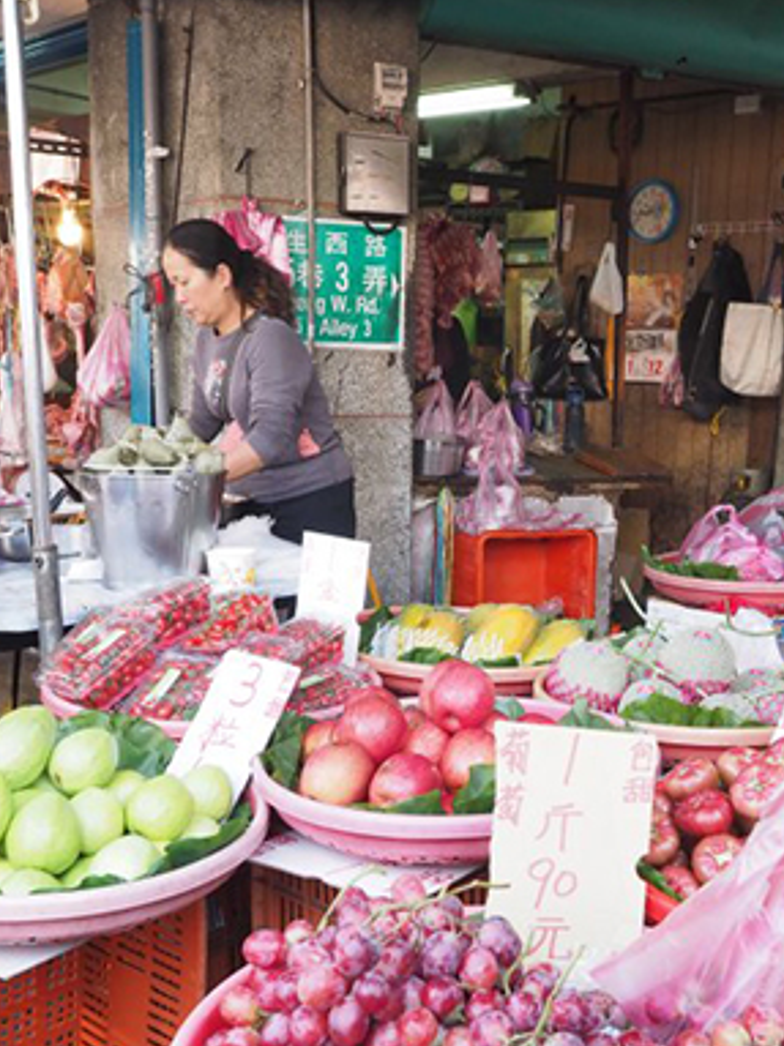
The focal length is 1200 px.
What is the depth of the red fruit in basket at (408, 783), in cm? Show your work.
Endpoints: (367, 798), (440, 773)
Actual size ≈ 12.6 cm
Size in pixels = √((440 − 367)² + (798 − 773)²) = 77 px
Distance from the camera = focal length × actual size ÷ size in pixels = 1200 × 12.6 ÷ 77 = 196.4 cm
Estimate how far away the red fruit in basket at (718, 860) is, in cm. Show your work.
Endpoints: (693, 874), (737, 836)
Actual size ≈ 8.9 cm
Size in pixels = √((737 − 693)² + (874 − 836)²) = 58 px
Distance from the camera = focal length × actual size ÷ size in pixels = 1200 × 8.9 ÷ 58 = 184.1 cm
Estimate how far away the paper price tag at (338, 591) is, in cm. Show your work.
Endpoints: (364, 541), (344, 664)
Actual size ≈ 30.0 cm
Size in pixels = √((364 − 344)² + (664 − 541)²) = 125 px
Distance from the camera = focal length × actual size ÷ size in pixels = 1200 × 30.0 ÷ 125 = 288.0 cm
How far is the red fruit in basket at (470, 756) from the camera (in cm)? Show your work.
Endpoints: (460, 730), (460, 787)
Actual size ≈ 9.9 cm
Size in pixels = 787 − 730 = 57 px
Distance from the camera = focal length × actual size ÷ size in pixels = 1200 × 9.9 ÷ 57 = 208.4 cm
